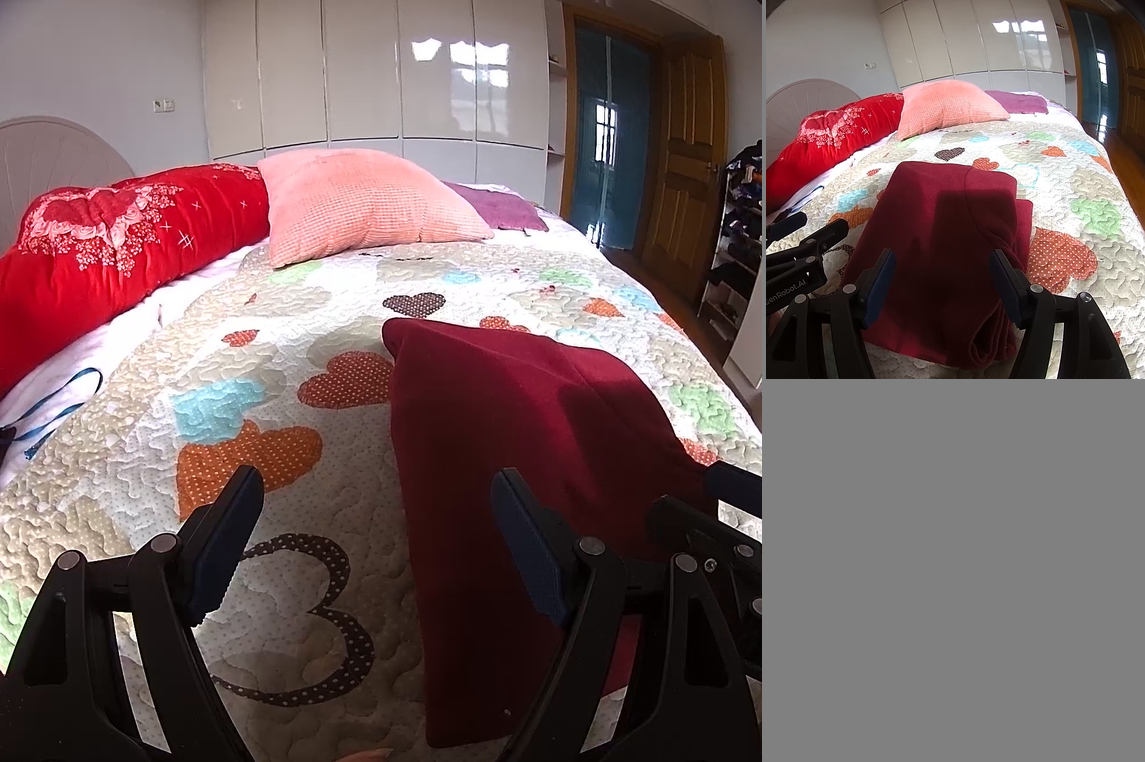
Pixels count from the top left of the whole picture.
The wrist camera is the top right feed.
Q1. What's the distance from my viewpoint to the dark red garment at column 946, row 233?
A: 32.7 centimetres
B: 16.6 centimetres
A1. B

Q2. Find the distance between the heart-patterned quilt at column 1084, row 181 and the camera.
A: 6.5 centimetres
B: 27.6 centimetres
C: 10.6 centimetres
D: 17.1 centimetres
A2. B

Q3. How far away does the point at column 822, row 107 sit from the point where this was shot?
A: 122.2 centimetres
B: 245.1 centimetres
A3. A

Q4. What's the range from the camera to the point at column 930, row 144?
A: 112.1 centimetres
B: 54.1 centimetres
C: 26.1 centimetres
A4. B

